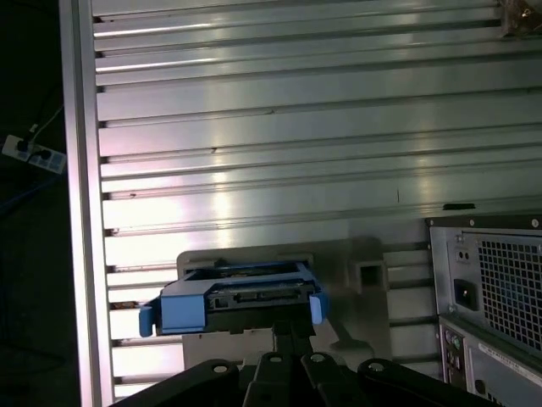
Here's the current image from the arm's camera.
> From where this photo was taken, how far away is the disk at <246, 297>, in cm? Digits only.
20.7
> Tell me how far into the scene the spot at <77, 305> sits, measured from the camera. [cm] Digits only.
36.2
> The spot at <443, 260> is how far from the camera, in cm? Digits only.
34.5
